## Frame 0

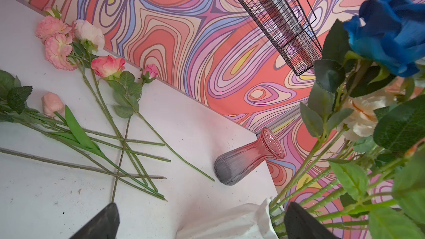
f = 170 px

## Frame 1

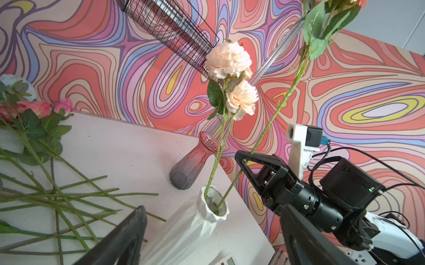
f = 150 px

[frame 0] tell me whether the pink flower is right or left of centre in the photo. Left.
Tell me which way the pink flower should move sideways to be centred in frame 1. Right.
